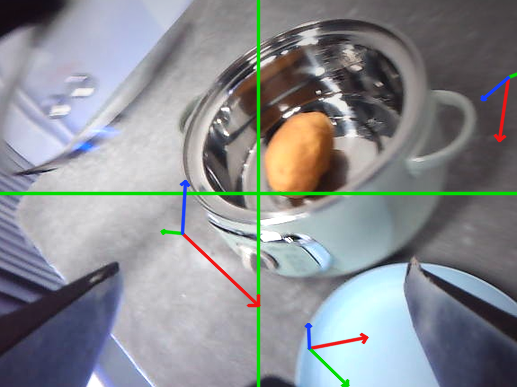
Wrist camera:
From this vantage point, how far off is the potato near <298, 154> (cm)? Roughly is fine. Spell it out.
thirty-nine centimetres
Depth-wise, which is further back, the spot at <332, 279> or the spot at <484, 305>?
the spot at <332, 279>
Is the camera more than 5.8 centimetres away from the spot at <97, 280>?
yes
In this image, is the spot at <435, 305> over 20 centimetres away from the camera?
no
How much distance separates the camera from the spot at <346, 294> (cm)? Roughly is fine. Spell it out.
thirty-eight centimetres
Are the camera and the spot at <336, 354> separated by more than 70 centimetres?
no
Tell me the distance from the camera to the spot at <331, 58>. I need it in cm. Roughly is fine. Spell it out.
forty-two centimetres
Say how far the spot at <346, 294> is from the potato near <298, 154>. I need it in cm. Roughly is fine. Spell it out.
fourteen centimetres
